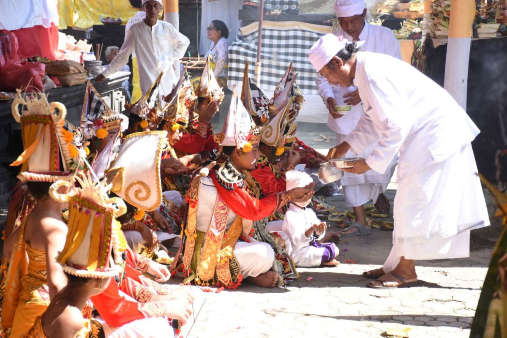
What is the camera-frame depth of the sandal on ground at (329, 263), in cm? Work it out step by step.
Edge pixels: (321, 263), (339, 263)
Real span across the view ≈ 16.3 cm
Span in pixels = 339 − 321 = 18 px
Focal length ≈ 590 px
Distance = focal length × real span ÷ span in pixels = 590 × 16.3 ÷ 18 = 534.3 cm
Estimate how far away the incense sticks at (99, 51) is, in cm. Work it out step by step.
Edge pixels: (99, 43), (97, 60)
Real span across the view ≈ 30.4 cm
Span in pixels = √((99 − 97)² + (60 − 43)²) = 17 px
Distance = focal length × real span ÷ span in pixels = 590 × 30.4 ÷ 17 = 1055.1 cm
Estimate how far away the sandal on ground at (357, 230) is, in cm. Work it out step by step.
Edge pixels: (341, 231), (369, 229)
Real span across the view ≈ 29.3 cm
Span in pixels = √((369 − 341)² + (231 − 229)²) = 28 px
Distance = focal length × real span ÷ span in pixels = 590 × 29.3 ÷ 28 = 617.4 cm
